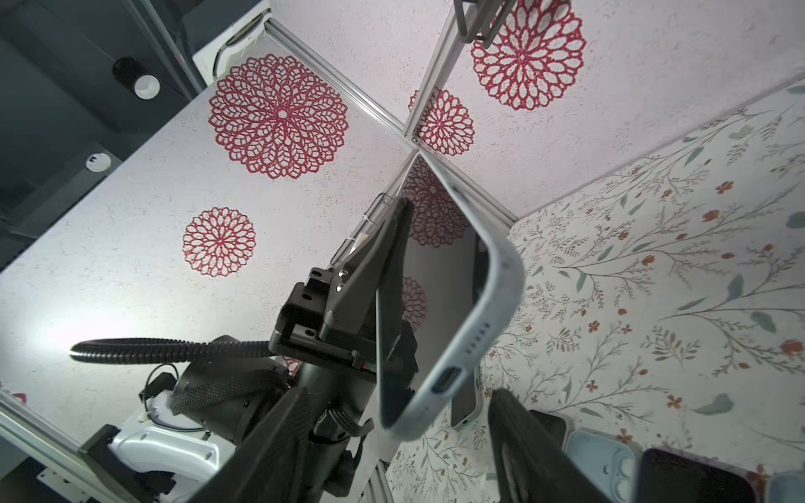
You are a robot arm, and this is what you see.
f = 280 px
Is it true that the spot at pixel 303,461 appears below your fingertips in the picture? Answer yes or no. Yes.
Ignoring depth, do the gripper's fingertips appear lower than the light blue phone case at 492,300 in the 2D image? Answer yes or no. Yes.
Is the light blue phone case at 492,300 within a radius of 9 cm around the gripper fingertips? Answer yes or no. Yes.
